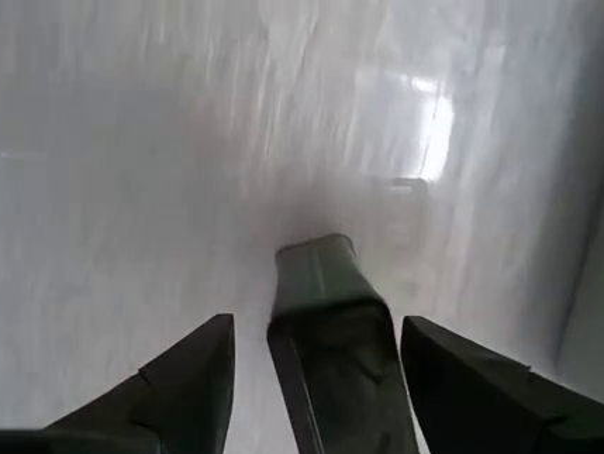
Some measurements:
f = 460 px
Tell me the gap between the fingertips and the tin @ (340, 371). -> About 1.0cm
